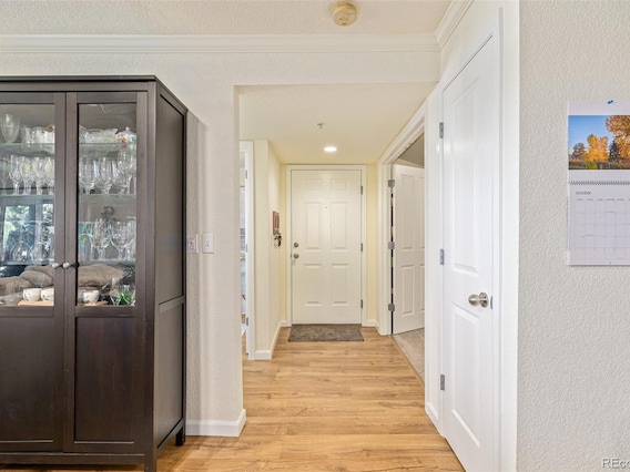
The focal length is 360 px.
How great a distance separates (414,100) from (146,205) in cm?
178

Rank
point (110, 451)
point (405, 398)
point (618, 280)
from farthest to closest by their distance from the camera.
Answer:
point (405, 398), point (110, 451), point (618, 280)

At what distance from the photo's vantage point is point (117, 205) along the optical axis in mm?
1841

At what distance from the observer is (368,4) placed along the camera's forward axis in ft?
5.99

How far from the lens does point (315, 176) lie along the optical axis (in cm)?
467

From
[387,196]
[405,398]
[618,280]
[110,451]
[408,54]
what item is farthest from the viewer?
[387,196]

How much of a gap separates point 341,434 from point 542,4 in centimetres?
232

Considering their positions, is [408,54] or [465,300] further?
[408,54]

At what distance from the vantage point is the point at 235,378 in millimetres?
2185

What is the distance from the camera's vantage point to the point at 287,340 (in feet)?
13.3

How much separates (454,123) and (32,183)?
2180 millimetres

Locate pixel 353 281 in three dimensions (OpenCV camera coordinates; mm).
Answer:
(500, 598, 4722)

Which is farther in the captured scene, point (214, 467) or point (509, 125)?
point (214, 467)

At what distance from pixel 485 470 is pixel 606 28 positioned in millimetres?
1861

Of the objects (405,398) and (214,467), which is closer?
(214,467)

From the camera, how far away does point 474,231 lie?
171cm

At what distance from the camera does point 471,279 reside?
174cm

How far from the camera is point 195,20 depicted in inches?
77.9

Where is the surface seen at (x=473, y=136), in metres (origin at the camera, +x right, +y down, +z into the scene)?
(0.75, -0.47, 1.71)

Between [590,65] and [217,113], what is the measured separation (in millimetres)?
1820

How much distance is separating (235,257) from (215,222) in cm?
24

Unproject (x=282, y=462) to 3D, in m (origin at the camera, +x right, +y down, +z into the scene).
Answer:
(-0.17, 1.20, 1.92)

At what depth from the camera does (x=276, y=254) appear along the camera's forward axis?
406 cm
